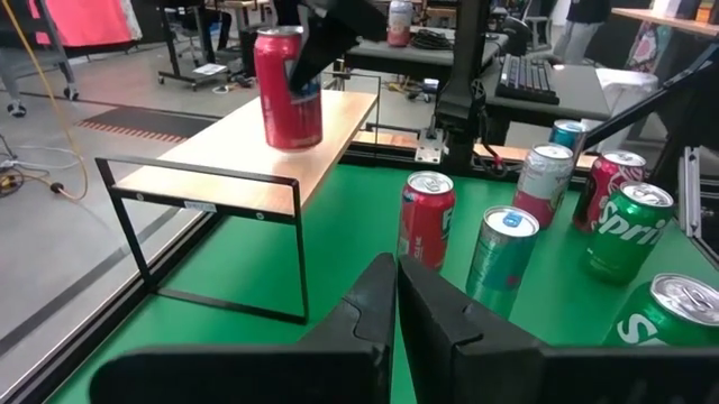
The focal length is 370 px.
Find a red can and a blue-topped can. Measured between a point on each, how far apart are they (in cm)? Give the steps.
Red can: at (290, 108), depth: about 36.7 cm
Blue-topped can: at (510, 225), depth: about 34.6 cm
Offset across the image: about 24.4 cm
Depth offset = 36.7 - 34.6 = 2.1 cm
Total distance = sqrt(offset across the image^2 + depth offset^2) = sqrt(24.4^2 + 2.1^2) = 24.5 cm
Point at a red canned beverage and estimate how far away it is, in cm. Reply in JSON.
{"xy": [618, 167], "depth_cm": 50.1}
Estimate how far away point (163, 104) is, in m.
3.631
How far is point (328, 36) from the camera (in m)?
0.335
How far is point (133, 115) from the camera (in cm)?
336.2
